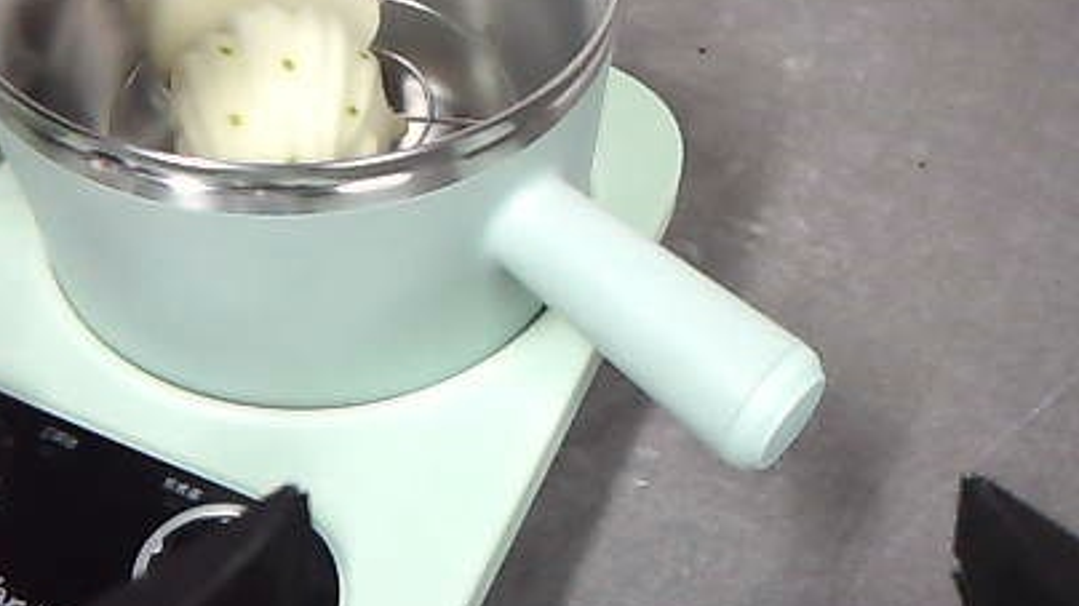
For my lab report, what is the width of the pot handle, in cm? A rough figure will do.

Approx. 3 centimeters.

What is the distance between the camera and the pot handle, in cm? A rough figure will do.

Approx. 26 centimeters.

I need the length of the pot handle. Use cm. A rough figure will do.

Approx. 8 centimeters.

